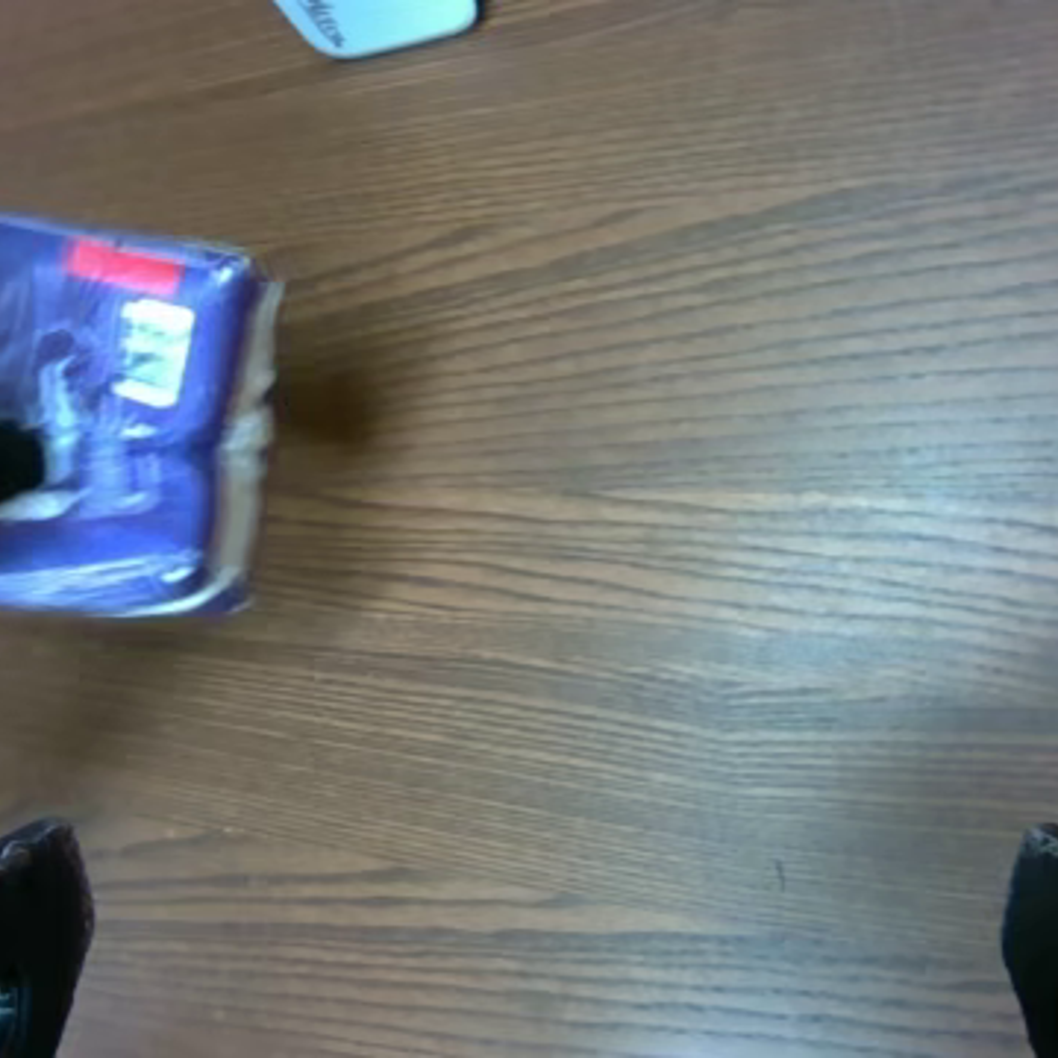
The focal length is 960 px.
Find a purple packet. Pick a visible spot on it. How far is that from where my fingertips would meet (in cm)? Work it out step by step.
Where the fingertips would meet: at (539, 875), depth: about 9.5 cm
Purple packet: at (89, 333), depth: about 31.1 cm
Ahead = object depth - fingertip depth = 31.1 - 9.5 = 21.6 cm
Right of the fingertips: about -14.8 cm
Down from the fingertips: about -9.7 cm
Distance = sqrt(ahead^2 + right^2 + down^2) = sqrt(21.6^2 + (-14.8)^2 + (-9.7)^2) = 27.9 cm
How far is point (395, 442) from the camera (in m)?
0.434
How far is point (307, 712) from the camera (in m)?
0.437
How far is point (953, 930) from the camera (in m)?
0.331
